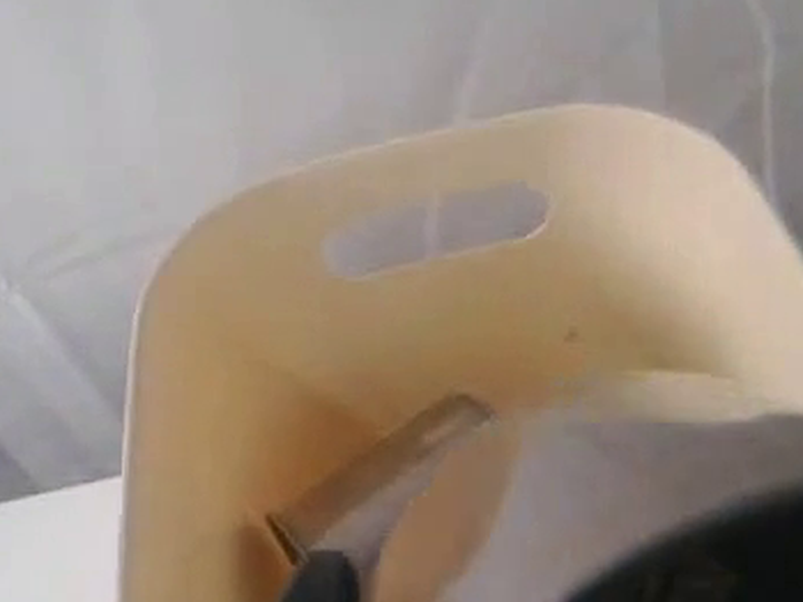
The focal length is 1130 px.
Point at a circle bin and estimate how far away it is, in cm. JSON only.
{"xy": [274, 364], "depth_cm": 38.5}
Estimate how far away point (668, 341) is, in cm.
37.4
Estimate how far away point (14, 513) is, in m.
0.477
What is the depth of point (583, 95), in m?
0.435
